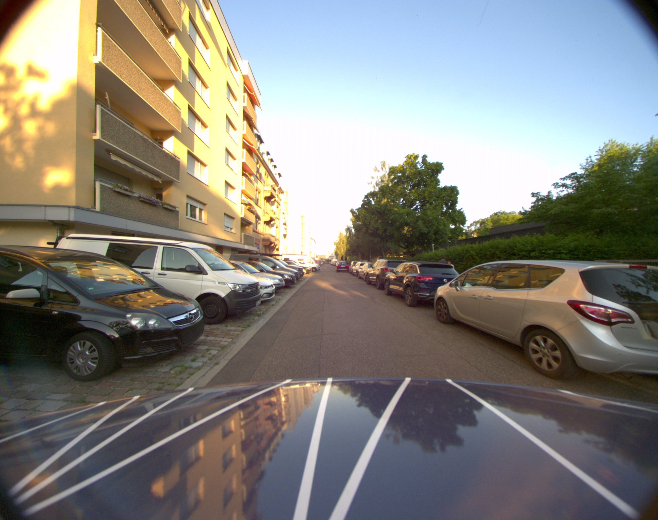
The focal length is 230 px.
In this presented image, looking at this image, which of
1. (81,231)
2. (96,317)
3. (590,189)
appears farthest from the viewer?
(590,189)

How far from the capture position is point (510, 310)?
3575 millimetres

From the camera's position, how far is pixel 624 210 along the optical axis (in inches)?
377

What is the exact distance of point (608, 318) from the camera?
2572 mm

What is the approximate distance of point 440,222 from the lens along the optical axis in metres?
20.2

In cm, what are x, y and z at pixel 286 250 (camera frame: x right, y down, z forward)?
(-799, -222, 4221)

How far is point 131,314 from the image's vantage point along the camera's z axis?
10.8 ft

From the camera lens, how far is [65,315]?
9.45ft

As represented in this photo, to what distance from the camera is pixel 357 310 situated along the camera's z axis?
7683 millimetres

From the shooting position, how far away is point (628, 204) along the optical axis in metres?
8.51

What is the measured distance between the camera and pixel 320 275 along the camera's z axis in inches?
991

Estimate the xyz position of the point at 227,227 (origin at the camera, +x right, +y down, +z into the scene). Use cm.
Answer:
(-901, -304, 2027)

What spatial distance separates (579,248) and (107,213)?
1766 centimetres

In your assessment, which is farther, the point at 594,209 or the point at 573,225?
the point at 573,225

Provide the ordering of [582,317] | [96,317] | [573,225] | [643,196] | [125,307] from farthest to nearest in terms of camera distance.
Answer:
[573,225]
[643,196]
[125,307]
[96,317]
[582,317]

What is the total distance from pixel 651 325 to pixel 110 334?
20.5ft

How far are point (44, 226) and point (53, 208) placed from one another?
2.17 ft

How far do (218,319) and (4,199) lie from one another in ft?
30.3

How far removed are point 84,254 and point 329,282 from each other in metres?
13.5

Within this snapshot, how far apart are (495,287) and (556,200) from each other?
11.8m

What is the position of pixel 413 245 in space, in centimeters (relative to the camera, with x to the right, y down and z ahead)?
(916, -184, 2532)

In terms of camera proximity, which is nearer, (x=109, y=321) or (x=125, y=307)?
(x=109, y=321)

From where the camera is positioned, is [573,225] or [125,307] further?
[573,225]
